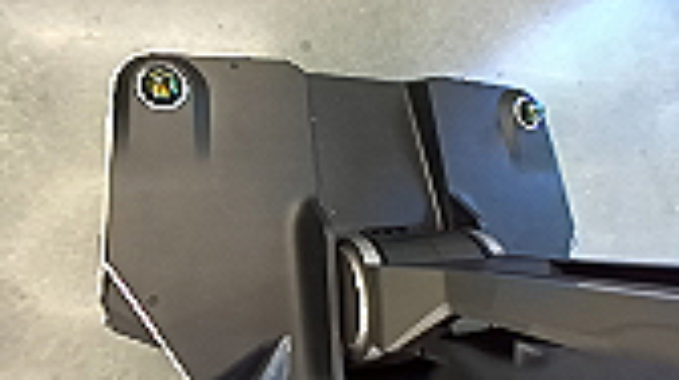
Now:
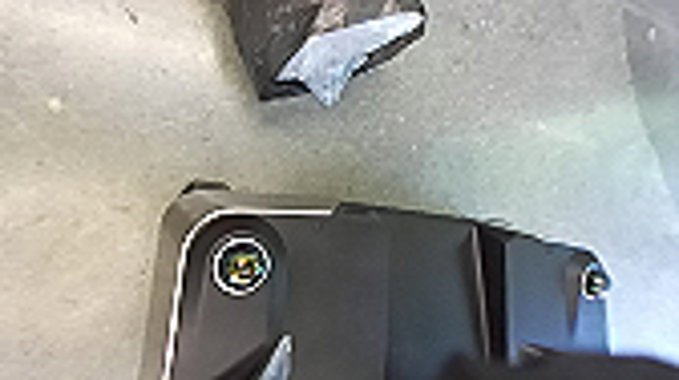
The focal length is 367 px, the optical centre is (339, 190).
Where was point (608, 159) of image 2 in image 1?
[569, 58]
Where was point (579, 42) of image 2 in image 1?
out of view
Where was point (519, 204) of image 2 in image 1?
hidden
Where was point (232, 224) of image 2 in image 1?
[150, 55]
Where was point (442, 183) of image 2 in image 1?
hidden
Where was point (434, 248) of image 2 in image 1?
[364, 100]
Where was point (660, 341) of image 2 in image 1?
[668, 234]
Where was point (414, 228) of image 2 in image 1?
[341, 84]
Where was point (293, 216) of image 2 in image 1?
[208, 54]
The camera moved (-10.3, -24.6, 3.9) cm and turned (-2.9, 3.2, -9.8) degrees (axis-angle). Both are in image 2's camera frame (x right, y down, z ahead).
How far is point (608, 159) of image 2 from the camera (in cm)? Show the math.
Match in image 1: (569, 58)
Lens distortion: small
Without the rotation = (569, 58) rotated by (2.9, -3.2, 9.8) degrees = (565, 81)
Disparity in y = 81 - 159 = -78 px
Pixels from centre = 81 - 190 = -109 px
Depth = (focal length × move down - pixels from centre × move ahead) / disparity = (367 × (-24.6) - (-109) × 3.9) / (-78) = (-9028.2 - (-425.1)) / (-78) = -8603.1 / (-78) = 110.3 cm
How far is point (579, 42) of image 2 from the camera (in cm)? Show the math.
Match in image 1: out of view, so can't triangulate
Estimated depth ≈ 102.9 cm
